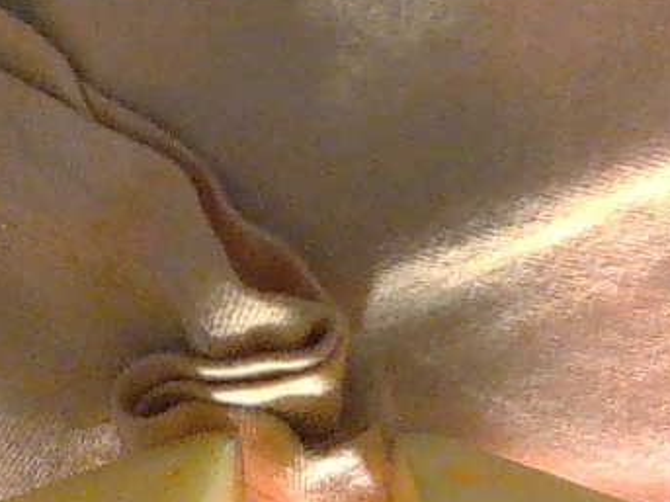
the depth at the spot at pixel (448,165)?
3 inches
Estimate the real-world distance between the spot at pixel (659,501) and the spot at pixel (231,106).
3 inches
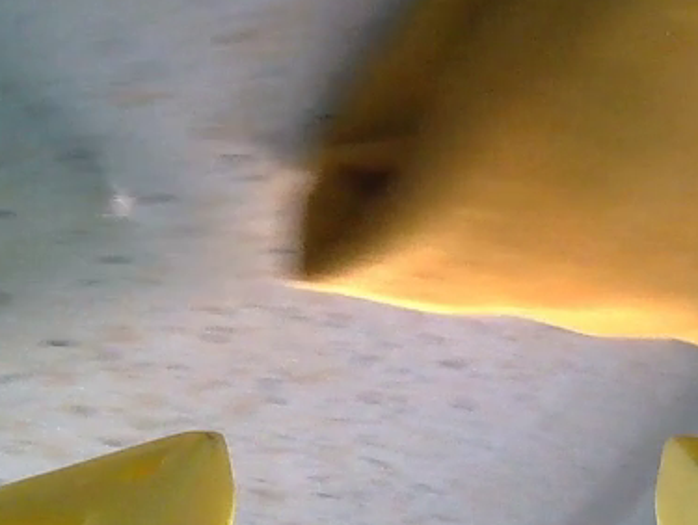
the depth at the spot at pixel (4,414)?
4 inches
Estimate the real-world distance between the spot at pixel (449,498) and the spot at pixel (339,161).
6 inches
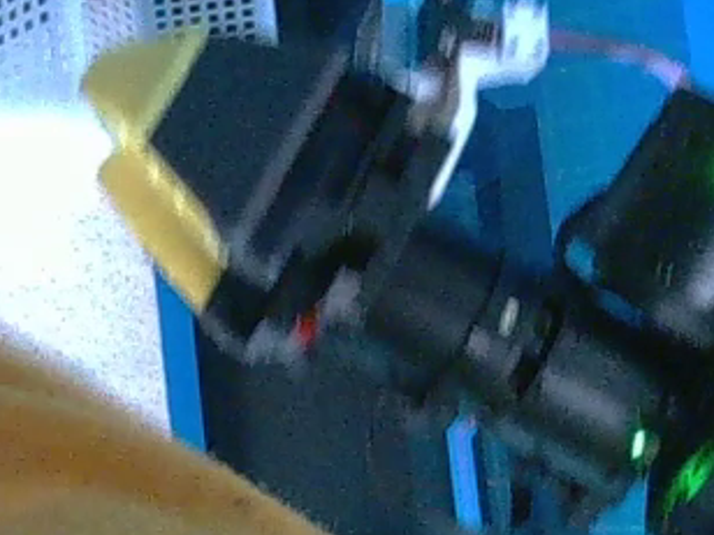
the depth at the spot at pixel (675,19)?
25 inches
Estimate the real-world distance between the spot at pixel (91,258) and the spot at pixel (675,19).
17 inches
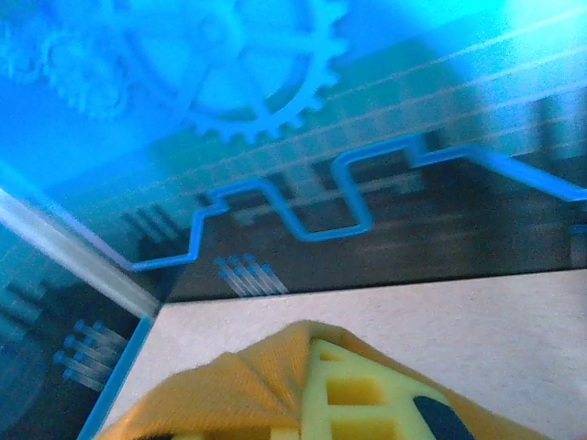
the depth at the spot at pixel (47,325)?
30 inches
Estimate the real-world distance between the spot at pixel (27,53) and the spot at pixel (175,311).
24 inches
